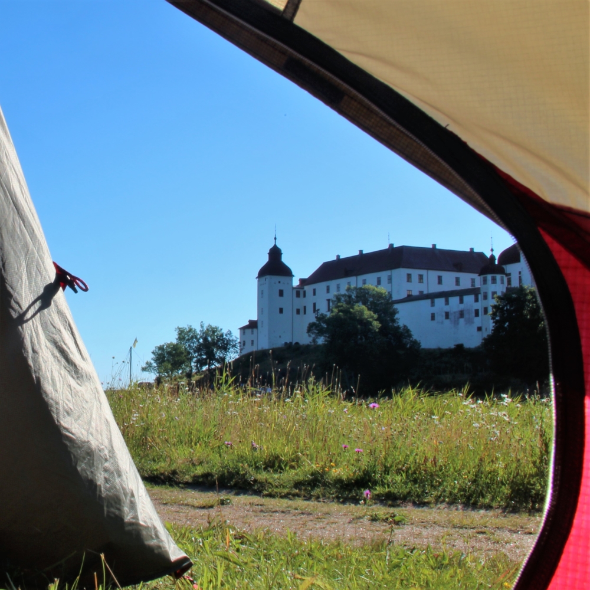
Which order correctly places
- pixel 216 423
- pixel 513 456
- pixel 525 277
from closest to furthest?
1. pixel 513 456
2. pixel 216 423
3. pixel 525 277

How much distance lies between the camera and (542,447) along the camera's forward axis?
4312mm

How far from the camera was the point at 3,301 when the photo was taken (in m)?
2.12

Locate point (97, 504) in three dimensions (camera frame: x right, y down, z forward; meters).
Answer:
(-0.72, 0.77, 2.24)

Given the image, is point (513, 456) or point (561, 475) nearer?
point (561, 475)

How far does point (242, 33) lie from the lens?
1.64m

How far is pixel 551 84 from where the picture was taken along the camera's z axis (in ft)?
4.66

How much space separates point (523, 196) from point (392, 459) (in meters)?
3.42

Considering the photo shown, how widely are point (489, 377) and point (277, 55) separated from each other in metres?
49.3

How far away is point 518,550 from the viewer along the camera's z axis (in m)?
2.85

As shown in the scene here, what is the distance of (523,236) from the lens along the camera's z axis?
1.44 m

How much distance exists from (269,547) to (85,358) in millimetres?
1174

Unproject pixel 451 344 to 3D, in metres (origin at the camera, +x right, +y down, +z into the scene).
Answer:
(14.91, 4.75, 58.12)

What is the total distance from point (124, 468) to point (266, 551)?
29.9 inches

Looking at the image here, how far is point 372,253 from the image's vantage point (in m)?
75.6

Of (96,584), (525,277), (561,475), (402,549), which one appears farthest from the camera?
(525,277)

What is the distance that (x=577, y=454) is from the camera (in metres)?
1.38

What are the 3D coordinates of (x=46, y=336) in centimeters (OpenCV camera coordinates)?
(-91, 15, 223)

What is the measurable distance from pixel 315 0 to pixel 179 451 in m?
4.65

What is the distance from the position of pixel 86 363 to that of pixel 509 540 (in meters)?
2.21

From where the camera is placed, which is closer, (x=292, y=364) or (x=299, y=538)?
(x=299, y=538)

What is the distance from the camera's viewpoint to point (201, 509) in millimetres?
3807

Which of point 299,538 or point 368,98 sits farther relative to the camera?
point 299,538
